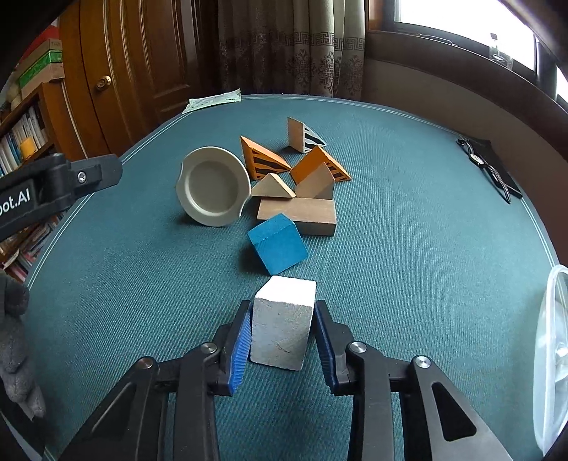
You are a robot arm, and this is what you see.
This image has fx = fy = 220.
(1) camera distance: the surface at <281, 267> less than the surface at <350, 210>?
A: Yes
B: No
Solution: A
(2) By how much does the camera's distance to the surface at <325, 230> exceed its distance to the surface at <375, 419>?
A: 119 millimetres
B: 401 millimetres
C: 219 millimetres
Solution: A
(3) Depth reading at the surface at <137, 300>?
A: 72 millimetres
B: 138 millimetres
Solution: B
